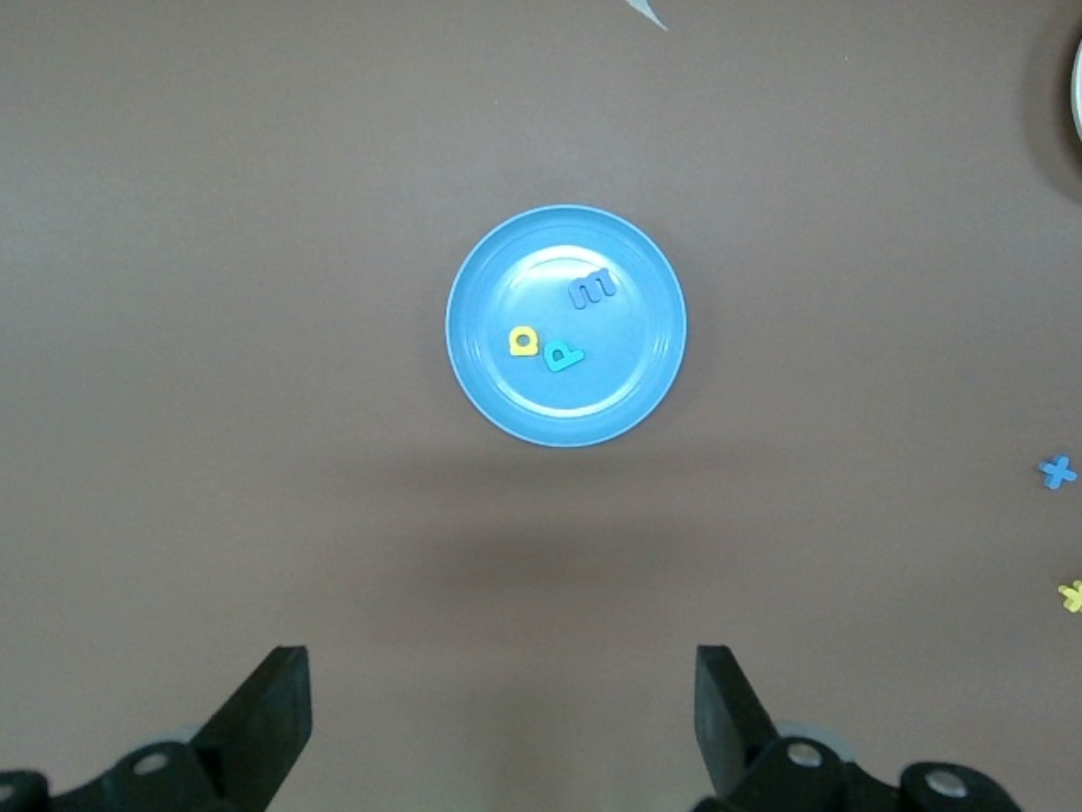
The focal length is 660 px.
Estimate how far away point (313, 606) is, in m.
0.599
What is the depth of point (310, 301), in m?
0.559
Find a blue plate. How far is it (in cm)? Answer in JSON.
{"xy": [565, 305], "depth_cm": 55.2}
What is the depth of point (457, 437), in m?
0.574
